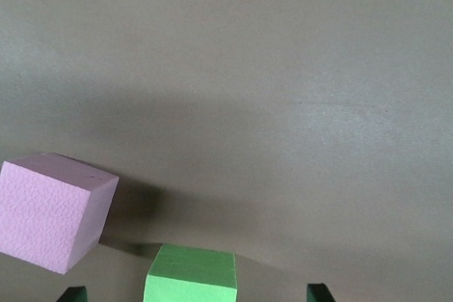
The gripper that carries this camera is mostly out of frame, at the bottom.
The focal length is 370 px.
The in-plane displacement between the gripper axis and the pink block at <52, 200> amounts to 9.8 cm to the left and 2.1 cm up.
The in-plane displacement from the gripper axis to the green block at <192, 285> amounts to 0.9 cm to the left and 3.6 cm down.
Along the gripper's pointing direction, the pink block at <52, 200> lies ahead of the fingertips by 7.9 cm.
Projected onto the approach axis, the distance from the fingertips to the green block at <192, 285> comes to 7.8 cm.
